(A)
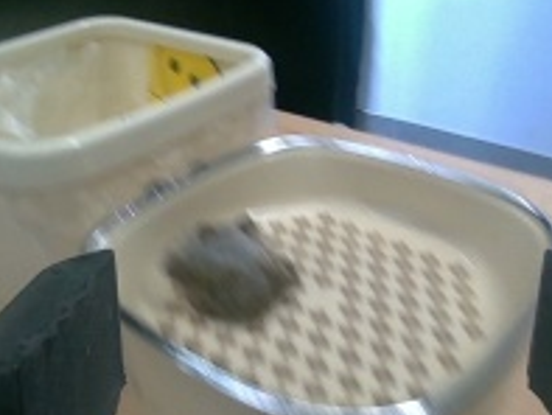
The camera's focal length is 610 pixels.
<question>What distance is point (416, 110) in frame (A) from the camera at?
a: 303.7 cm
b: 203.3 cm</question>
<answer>b</answer>
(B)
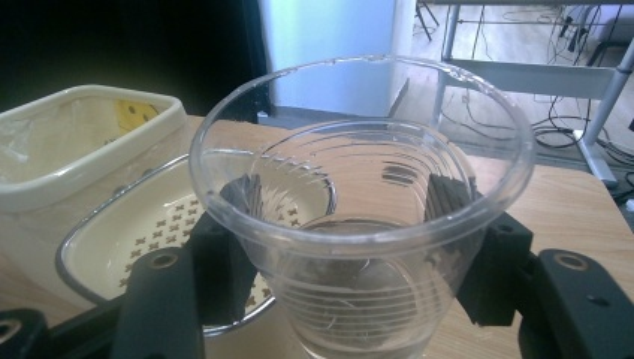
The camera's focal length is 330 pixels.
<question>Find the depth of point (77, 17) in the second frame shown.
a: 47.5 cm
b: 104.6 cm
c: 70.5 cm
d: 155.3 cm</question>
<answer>b</answer>
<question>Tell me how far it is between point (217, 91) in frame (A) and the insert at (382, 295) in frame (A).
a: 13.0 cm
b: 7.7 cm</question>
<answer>a</answer>
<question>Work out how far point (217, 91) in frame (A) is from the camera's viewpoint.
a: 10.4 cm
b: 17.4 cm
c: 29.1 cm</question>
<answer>c</answer>
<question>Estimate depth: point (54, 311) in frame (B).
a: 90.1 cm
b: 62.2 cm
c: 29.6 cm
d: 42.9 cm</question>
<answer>c</answer>
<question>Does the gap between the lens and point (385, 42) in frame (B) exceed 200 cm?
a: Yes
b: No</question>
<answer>b</answer>
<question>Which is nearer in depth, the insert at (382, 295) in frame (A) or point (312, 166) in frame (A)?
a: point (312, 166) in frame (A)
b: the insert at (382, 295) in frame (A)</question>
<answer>b</answer>
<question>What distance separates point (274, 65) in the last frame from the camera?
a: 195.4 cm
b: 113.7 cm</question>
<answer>a</answer>
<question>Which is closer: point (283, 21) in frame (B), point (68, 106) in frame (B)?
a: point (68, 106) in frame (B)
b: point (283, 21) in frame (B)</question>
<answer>a</answer>
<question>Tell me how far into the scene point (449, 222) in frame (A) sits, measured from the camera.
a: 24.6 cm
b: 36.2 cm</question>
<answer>a</answer>
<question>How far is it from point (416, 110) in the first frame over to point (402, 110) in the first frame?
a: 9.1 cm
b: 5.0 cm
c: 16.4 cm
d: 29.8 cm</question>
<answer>b</answer>
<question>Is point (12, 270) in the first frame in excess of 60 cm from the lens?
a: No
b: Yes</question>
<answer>a</answer>
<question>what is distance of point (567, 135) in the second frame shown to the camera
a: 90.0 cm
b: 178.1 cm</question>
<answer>b</answer>
